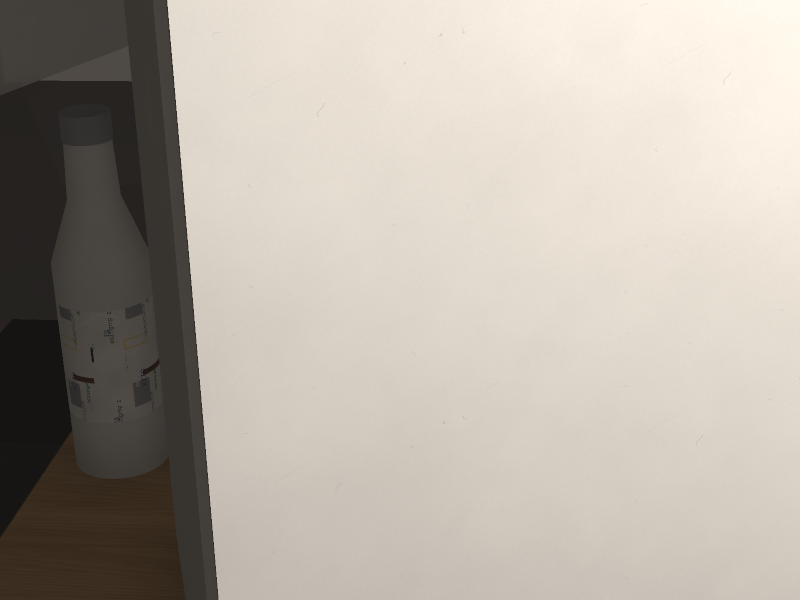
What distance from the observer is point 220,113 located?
0.380 metres

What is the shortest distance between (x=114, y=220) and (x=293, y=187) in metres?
0.446

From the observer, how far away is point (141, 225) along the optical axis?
155.98 inches

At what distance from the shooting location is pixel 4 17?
5320 mm

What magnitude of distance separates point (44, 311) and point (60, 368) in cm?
96.9

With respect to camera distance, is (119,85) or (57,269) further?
(119,85)

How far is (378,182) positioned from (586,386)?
0.100 meters

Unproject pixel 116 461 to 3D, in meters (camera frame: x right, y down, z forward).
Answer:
(-0.178, 0.102, 0.863)

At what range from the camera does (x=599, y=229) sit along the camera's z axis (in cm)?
42.1

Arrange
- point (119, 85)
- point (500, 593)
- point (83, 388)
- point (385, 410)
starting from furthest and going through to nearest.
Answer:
point (119, 85) > point (83, 388) > point (500, 593) > point (385, 410)

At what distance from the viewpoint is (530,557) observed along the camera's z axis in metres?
0.462

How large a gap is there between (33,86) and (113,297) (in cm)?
490.9

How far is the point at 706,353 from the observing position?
44.7 cm

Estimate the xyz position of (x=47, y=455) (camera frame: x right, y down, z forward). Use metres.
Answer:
(-0.571, 0.252, 2.223)

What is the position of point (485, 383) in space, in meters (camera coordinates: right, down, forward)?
(0.027, 0.026, 0.432)

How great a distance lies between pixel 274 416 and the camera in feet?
1.379

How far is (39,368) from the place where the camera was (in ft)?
8.128

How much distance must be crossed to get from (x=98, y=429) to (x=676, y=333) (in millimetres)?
502

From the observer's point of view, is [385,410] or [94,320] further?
[94,320]

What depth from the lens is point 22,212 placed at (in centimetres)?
408.6

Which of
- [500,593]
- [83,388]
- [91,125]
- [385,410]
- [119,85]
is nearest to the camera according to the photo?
[385,410]

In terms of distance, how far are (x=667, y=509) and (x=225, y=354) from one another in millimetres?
164
